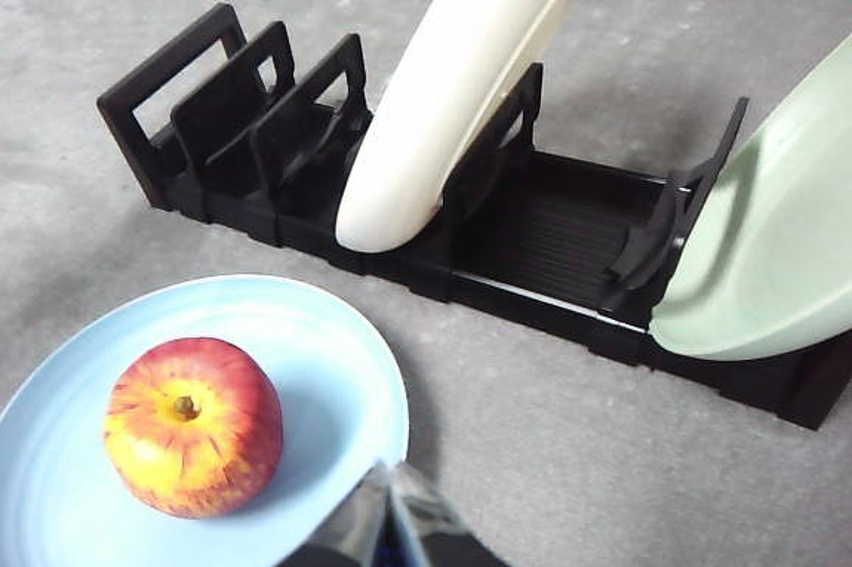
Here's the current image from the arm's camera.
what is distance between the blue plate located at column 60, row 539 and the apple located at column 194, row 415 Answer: 10.0 centimetres
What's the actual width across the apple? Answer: 6.7 centimetres
